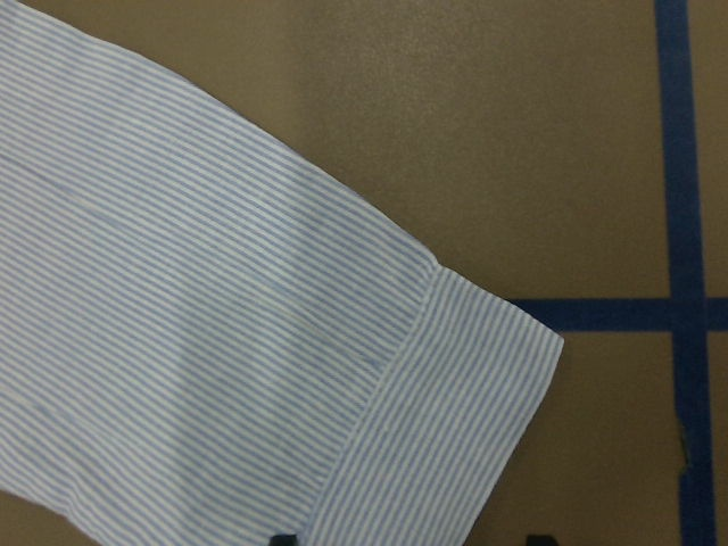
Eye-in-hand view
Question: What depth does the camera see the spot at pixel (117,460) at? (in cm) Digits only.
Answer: 16.2

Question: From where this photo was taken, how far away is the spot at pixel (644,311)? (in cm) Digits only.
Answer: 15.6

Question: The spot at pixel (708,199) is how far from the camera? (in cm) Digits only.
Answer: 15.7

